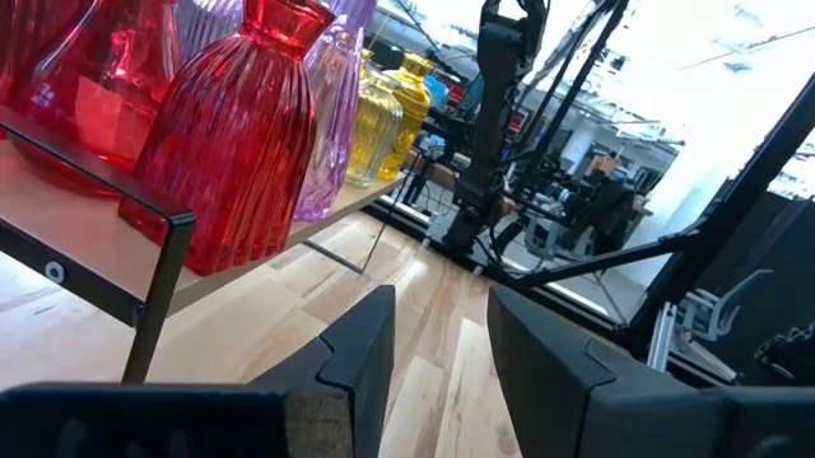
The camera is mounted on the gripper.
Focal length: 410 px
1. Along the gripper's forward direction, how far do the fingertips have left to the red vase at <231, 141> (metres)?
Approximately 0.06 metres.
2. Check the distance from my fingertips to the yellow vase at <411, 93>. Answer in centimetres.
Approximately 32 centimetres.
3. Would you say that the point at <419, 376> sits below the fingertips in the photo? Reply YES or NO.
YES.
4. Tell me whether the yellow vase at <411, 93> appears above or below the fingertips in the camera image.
Above.
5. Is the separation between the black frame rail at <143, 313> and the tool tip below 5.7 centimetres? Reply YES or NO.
NO.
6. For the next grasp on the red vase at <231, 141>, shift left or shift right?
Left.
